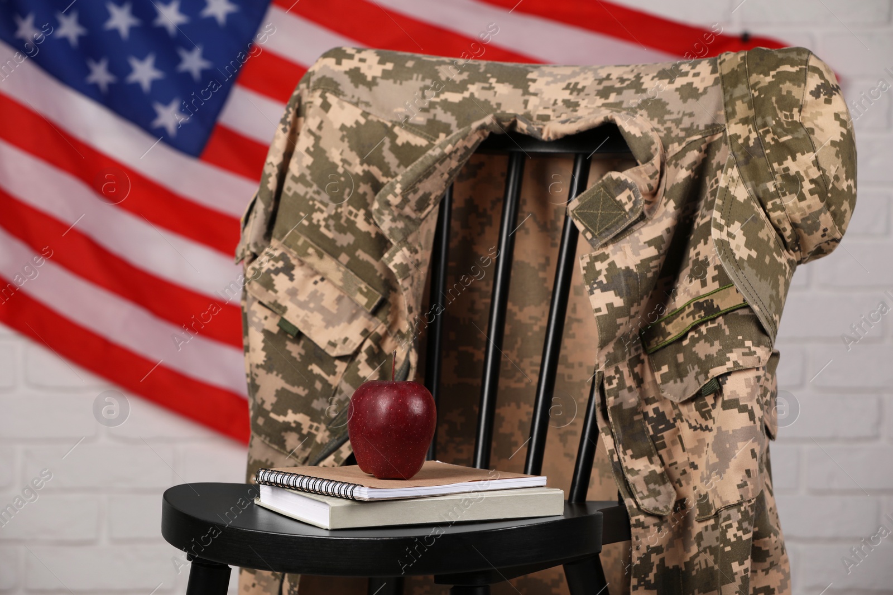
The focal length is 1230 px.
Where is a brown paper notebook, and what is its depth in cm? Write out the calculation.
Position in the image: (394, 487)
Edge pixels: (257, 482), (544, 482)
Apparent size = 544 − 257 = 287 px
Real size ≈ 22.8 cm
Depth = focal length × real size ÷ apparent size = 1230 × 22.8 ÷ 287 = 97.7 cm
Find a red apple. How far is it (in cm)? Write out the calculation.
Position in the image: (391, 426)
Edge pixels: (388, 478), (395, 352)
Apparent size = √((395 − 388)² + (478 − 352)²) = 126 px
Real size ≈ 10.4 cm
Depth = focal length × real size ÷ apparent size = 1230 × 10.4 ÷ 126 = 101.5 cm
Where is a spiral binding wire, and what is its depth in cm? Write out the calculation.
Position in the image: (307, 483)
Edge pixels: (254, 474), (355, 492)
Apparent size = √((355 − 254)² + (492 − 474)²) = 103 px
Real size ≈ 8.0 cm
Depth = focal length × real size ÷ apparent size = 1230 × 8.0 ÷ 103 = 95.5 cm
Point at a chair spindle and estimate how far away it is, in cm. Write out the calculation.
Position in the image: (556, 325)
Edge pixels: (532, 472), (583, 153)
Apparent size = √((583 − 532)² + (472 − 153)²) = 323 px
Real size ≈ 32.1 cm
Depth = focal length × real size ÷ apparent size = 1230 × 32.1 ÷ 323 = 122.2 cm
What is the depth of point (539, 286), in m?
1.349
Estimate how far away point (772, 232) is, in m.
1.124
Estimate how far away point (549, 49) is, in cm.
167.3
